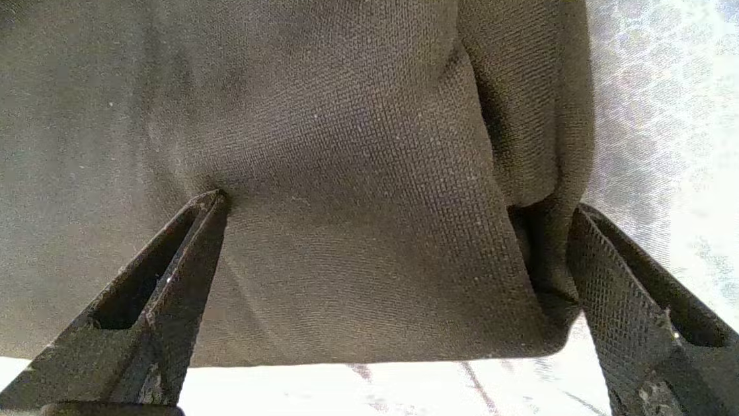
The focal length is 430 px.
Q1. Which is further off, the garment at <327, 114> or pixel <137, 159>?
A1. Pixel <137, 159>

